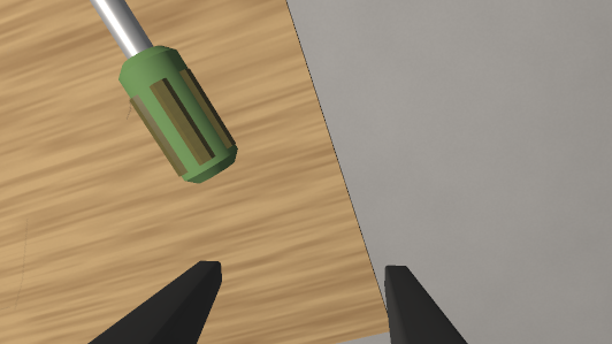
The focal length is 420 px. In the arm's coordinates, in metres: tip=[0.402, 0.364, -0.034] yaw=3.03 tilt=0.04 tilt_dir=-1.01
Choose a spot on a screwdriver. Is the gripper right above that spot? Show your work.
Screwdriver: at (146, 66)
Where the gripper would land: (321, 198)
Offset right in the picture ≈ -0.047 m
Offset up in the picture ≈ 0.045 m
Picture right, in the arm's axes = (cos(yaw), sin(yaw)) = (cos(3.03), sin(3.03)) = (-0.994, 0.111)
Picture up, in the arm's axes = (-sin(yaw), cos(yaw)) = (-0.111, -0.994)
Move = offset right × picture right + offset up × picture up = -0.047 × (-0.994, 0.111) + 0.045 × (-0.111, -0.994) = (0.042, -0.050) m
New position = tip + move = (0.402, 0.364) + (0.042, -0.050) = (0.444, 0.314) m
Distance to move = √(0.042² + (-0.050)²) = 0.065 m
Lined up (within 0.02 m)? 0.065 ≥ 0.02, so no
